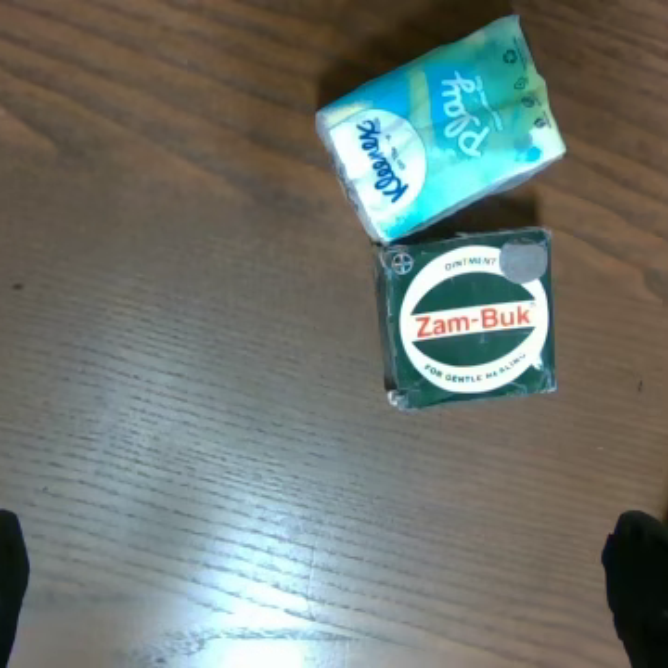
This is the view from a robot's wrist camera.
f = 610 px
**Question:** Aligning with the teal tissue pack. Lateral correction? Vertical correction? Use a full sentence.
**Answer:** To center the teal tissue pack on the tool axis, the gripper moves 4 centimeters to the right and 4 centimeters up.

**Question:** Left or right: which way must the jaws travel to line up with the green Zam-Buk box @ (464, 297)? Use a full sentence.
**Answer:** To reach the green Zam-Buk box, the hand has to go right.

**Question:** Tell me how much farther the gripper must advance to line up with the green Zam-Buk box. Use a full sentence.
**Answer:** The axial distance from the jaws to the green Zam-Buk box is 14 centimeters.

